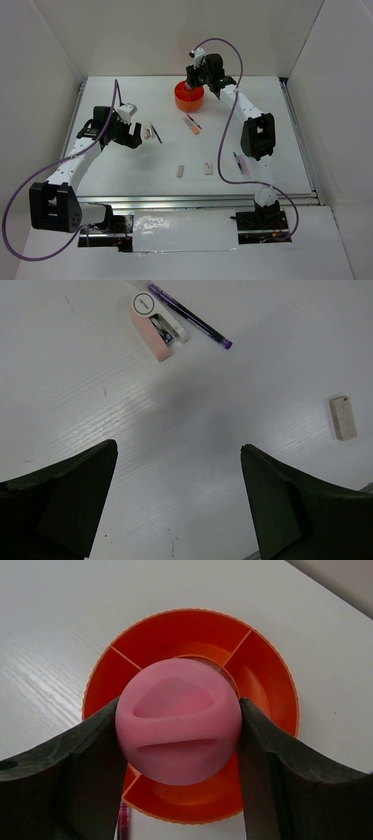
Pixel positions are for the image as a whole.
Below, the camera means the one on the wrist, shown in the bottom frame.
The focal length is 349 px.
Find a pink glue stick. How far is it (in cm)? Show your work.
Location: (178, 716)
Endpoints: (178, 658), (178, 785)
Size in the image = 785 − 658 = 127 px
Real size ≈ 4.5 cm
Distance from the camera = focal length × real size / size in the image = 349 × 4.5 / 127 = 12.4 cm
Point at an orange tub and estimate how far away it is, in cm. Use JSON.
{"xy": [264, 675], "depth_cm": 27.9}
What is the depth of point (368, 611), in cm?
36.3
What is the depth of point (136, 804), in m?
0.224
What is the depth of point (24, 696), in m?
0.333
